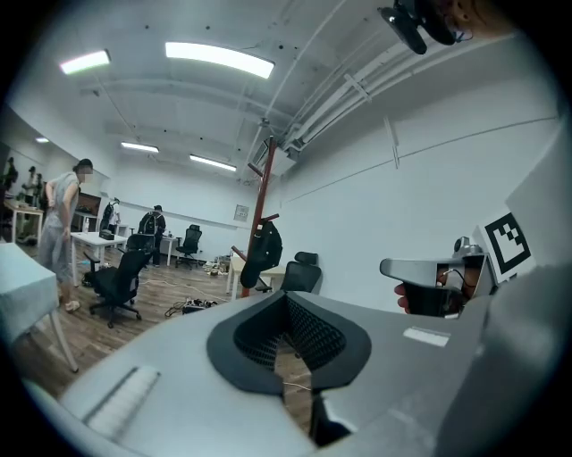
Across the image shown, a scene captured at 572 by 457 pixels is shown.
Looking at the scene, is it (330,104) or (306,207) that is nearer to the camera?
(330,104)

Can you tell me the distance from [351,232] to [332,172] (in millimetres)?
1121

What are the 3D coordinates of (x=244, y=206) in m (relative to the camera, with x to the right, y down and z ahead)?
(-1.550, -0.745, 4.804)

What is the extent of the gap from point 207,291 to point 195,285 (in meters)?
0.391

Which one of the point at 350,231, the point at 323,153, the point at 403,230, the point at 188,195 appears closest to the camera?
the point at 403,230

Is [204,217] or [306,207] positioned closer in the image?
[306,207]

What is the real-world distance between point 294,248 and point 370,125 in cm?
241.9

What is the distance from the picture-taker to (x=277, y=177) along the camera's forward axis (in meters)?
4.327

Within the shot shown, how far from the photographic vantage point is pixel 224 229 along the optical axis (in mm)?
4434

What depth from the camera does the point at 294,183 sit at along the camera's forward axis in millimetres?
3175

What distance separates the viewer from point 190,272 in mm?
3044

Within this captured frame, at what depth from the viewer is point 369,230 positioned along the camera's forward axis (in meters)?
1.322

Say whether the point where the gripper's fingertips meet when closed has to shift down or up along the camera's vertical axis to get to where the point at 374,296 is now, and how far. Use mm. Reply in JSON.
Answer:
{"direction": "down", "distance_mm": 622}

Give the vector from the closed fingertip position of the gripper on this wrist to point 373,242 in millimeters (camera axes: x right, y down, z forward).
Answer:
(887, 108, 1143)

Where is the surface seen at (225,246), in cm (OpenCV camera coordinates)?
(-211.3, 69.7, 441.8)

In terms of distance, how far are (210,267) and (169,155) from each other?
381.8 centimetres

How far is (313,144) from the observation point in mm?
2778

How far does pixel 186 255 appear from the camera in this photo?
3.736 meters

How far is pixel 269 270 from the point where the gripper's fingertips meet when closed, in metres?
2.127

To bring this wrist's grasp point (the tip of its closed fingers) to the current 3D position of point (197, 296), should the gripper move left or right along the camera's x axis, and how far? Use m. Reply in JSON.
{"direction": "left", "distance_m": 1.606}

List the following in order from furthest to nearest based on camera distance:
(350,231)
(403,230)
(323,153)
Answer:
1. (323,153)
2. (350,231)
3. (403,230)

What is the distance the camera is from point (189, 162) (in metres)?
3.605

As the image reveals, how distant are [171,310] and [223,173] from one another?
4220mm

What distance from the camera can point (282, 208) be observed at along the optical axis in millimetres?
3416

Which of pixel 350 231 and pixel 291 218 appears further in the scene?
pixel 291 218

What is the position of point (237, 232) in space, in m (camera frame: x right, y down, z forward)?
(-1.761, 0.205, 4.649)

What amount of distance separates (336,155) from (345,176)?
0.531 meters
